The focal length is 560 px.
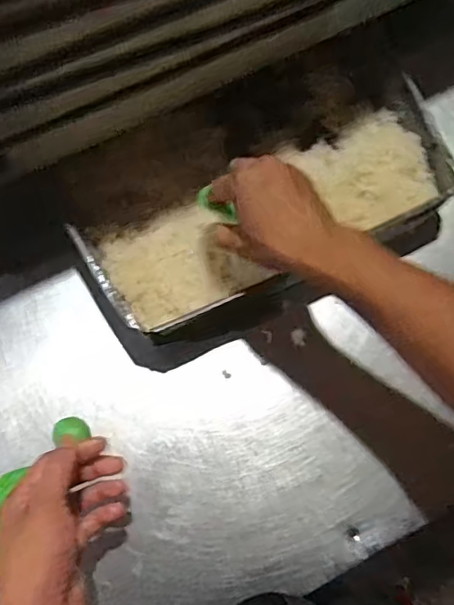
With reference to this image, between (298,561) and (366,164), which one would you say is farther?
(366,164)

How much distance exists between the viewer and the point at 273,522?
0.531 m

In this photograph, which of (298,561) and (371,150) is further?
(371,150)

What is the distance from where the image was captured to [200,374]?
55.9cm

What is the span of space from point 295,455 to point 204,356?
130 millimetres

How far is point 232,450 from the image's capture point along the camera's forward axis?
21.47 inches

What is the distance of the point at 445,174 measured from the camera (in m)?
0.572

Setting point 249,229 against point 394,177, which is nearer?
point 249,229

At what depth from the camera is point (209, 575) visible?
0.515m

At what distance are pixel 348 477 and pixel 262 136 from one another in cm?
37.2

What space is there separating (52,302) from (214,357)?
17.9 centimetres

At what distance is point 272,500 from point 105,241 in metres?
0.305

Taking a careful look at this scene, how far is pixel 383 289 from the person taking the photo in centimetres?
40.4

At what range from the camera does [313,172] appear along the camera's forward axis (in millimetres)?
606

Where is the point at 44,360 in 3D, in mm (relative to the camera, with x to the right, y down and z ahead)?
(-184, 59, 559)

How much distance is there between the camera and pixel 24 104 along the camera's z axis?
0.507m

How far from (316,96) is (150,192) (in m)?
0.220

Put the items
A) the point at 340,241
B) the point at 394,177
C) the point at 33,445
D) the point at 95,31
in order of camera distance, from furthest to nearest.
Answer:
the point at 394,177
the point at 33,445
the point at 95,31
the point at 340,241

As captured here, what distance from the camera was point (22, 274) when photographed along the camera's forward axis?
0.581m

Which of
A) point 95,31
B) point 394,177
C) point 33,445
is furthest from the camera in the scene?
point 394,177

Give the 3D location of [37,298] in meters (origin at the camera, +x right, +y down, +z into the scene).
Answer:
(-0.199, -0.005, 0.580)

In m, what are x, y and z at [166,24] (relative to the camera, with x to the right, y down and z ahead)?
(-0.055, -0.253, 0.497)

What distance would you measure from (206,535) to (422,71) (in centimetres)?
55.3
